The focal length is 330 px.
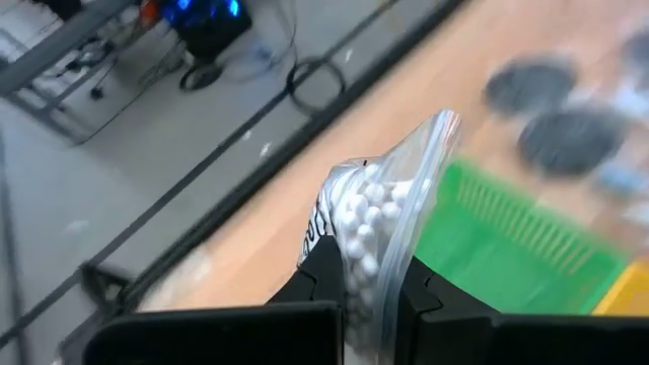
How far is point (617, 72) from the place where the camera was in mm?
362

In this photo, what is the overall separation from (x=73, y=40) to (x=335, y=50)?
1.634 metres

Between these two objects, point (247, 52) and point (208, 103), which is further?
point (247, 52)

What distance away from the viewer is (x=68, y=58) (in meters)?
2.281

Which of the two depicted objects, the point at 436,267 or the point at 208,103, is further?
the point at 208,103

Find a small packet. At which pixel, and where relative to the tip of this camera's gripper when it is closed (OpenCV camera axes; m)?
(380,218), offset (0.004, -0.011, -0.026)

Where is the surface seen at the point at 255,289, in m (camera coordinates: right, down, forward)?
(-0.080, 0.115, 0.363)

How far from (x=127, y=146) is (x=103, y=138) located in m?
0.276

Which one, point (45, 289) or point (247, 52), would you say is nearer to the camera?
point (45, 289)

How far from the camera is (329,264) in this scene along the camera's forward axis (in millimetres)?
79

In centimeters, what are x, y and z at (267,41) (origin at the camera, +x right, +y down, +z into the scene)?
(-40.9, -98.7, 223.3)

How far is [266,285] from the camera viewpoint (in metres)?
0.362

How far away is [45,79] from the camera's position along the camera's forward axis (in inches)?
89.87

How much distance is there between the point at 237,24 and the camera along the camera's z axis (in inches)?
93.80

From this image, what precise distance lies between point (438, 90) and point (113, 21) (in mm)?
2685

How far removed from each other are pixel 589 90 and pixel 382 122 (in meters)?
0.229

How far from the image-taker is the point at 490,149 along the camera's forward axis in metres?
0.363

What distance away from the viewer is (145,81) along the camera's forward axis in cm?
242.7
